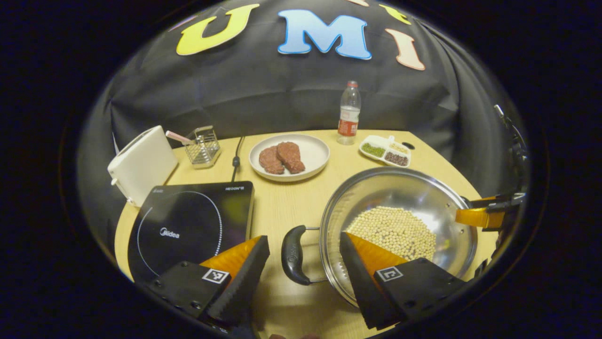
Q: How far is the steel pot @ (400, 193) from where the picture was taken (centimeters)? A rough figure will do. Say it as you would aloud.
A: Twenty-four centimetres.
Q: Could you estimate how far point (209, 174) is from the camera (centimeters)? A rough figure will do. Say it as you would aloud.
A: Thirty-seven centimetres.
Q: Tell me the distance from the viewpoint to the black induction cooktop @ (188, 221). In centimeters, please. A rough figure will do. Say it as you would aloud.
A: Eighteen centimetres.
